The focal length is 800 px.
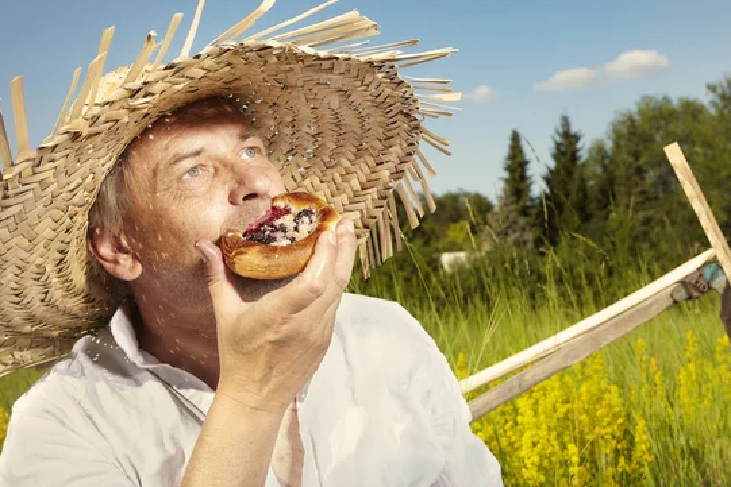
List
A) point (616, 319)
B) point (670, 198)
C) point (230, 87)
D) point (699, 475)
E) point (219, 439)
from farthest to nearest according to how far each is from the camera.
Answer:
point (670, 198) → point (699, 475) → point (616, 319) → point (230, 87) → point (219, 439)

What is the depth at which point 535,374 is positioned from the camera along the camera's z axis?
271 centimetres

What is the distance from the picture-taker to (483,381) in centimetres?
271

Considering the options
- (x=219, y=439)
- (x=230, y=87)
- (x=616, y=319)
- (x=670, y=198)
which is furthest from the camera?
(x=670, y=198)

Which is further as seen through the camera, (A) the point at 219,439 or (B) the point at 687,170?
(B) the point at 687,170

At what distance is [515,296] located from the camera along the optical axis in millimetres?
4549

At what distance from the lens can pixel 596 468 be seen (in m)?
3.40

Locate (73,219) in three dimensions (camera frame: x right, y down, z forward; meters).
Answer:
(-0.60, -0.05, 1.66)

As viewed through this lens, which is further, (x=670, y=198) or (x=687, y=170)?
(x=670, y=198)

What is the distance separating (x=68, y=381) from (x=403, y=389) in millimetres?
783

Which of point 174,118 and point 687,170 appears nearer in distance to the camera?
point 174,118

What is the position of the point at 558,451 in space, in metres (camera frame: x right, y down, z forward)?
(0.70, 0.75, 2.90)

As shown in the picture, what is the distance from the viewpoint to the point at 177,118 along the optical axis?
1673 mm

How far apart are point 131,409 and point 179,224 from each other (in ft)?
1.42

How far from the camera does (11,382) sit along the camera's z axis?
4652 millimetres

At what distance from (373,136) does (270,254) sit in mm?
743

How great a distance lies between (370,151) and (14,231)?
90cm

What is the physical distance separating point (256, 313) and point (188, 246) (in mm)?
291

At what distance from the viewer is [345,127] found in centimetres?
204

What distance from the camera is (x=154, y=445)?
5.66 feet

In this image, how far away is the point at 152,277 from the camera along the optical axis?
5.61 ft

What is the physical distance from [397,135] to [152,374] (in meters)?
0.84

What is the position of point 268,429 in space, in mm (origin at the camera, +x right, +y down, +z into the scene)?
(-179, 342, 1482)
